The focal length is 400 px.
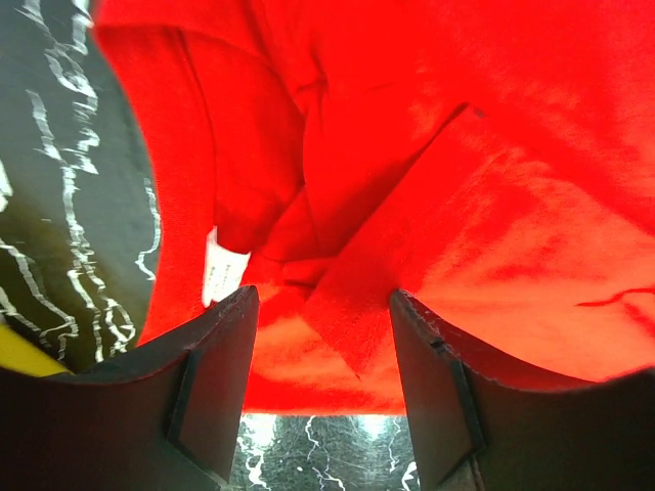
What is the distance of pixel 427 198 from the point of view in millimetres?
150

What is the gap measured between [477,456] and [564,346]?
0.526 ft

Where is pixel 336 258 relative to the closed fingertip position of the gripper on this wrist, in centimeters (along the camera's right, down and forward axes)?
(0.5, -1.6, 1.5)

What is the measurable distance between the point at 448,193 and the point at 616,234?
0.230 ft

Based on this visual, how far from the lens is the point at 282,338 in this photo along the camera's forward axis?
0.636 feet

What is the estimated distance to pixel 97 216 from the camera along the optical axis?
172 millimetres

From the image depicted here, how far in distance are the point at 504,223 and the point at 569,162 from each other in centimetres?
3.3

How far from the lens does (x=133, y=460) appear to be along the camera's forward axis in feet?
0.206

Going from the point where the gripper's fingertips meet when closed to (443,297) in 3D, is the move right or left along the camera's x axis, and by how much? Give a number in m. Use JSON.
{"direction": "right", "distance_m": 0.050}

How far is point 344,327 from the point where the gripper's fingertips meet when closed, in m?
0.024

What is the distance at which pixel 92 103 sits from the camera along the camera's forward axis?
14.9 centimetres

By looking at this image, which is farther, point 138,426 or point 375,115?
point 375,115

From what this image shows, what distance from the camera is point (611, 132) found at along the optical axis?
5.66 inches

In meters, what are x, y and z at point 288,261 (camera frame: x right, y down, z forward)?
(-0.017, 0.005, 0.170)

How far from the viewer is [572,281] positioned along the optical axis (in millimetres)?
164

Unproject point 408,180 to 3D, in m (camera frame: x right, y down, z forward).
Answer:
(0.030, -0.026, 0.149)

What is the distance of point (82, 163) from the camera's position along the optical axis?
0.524 feet

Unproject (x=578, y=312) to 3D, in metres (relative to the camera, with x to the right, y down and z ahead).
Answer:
(0.116, 0.029, 0.184)

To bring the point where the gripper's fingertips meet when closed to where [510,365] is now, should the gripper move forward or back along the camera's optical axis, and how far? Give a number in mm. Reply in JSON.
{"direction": "back", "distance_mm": 68}

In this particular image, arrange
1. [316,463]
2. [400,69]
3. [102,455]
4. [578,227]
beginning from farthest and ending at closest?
[316,463], [578,227], [400,69], [102,455]

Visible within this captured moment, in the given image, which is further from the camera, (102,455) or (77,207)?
(77,207)

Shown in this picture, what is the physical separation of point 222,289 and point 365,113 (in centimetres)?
9.1

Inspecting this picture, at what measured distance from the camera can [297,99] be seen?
5.52 inches

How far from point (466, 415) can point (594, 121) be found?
0.126 meters

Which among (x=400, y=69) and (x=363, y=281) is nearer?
(x=400, y=69)

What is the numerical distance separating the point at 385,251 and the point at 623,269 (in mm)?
99

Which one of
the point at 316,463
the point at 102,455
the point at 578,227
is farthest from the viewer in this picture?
the point at 316,463
